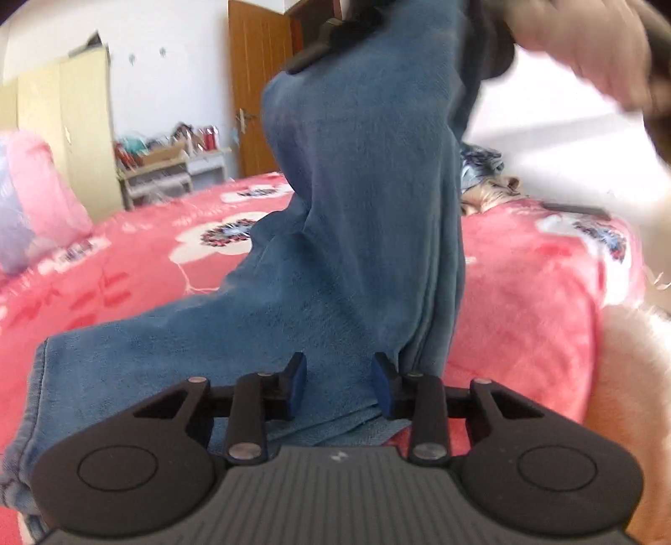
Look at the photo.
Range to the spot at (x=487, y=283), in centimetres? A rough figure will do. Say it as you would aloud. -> twenty-seven centimetres
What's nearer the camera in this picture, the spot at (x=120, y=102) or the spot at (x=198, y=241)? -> the spot at (x=198, y=241)
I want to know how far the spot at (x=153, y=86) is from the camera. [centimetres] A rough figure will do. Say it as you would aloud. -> one hundred eighty-three centimetres
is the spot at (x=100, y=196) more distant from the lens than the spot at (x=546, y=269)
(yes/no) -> yes
